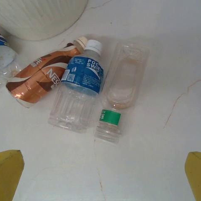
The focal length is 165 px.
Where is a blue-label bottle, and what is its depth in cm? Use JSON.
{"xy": [78, 90], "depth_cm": 26.1}
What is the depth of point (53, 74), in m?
0.275
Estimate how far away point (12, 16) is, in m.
0.269
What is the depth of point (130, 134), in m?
0.287
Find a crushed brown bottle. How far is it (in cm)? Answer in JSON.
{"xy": [42, 79], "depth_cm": 26.7}
